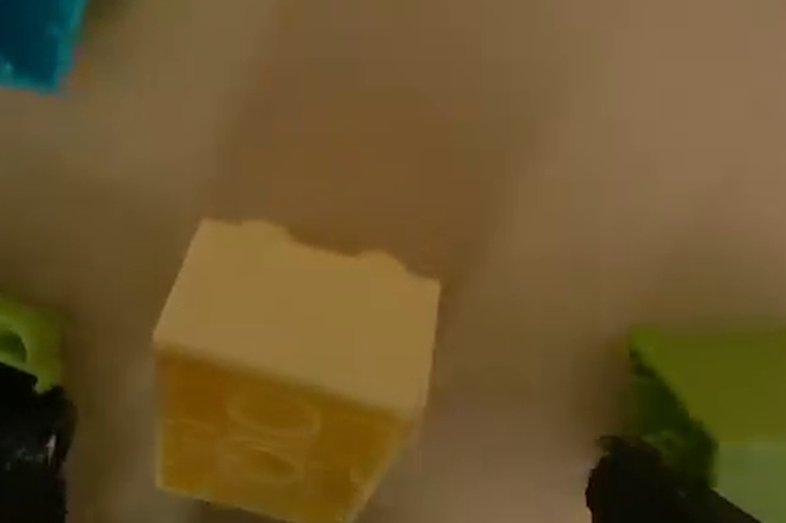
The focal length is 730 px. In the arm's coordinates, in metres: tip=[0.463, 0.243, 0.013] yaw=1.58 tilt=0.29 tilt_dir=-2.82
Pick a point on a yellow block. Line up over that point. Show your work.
Yellow block: at (293, 365)
Spot straight below the gripper: (321, 475)
Offset right in the image ≈ -0.003 m
Offset up in the image ≈ 0.018 m
Image right, in the arm's axes = (cos(yaw), sin(yaw)) = (cos(1.58), sin(1.58)) = (-0.009, 1.000)
Image up, in the arm's axes = (-sin(yaw), cos(yaw)) = (-1.000, -0.009)
Move = offset right × image right + offset up × image up = -0.003 × (-0.009, 1.000) + 0.018 × (-1.000, -0.009) = (-0.018, -0.003) m
Target = tip + move = (0.463, 0.243) + (-0.018, -0.003) = (0.445, 0.240) m
Length of the move = √((-0.018)² + (-0.003)²) = 0.018 m
Lined up already (within 0.02 m)? 0.018 < 0.02, so yes
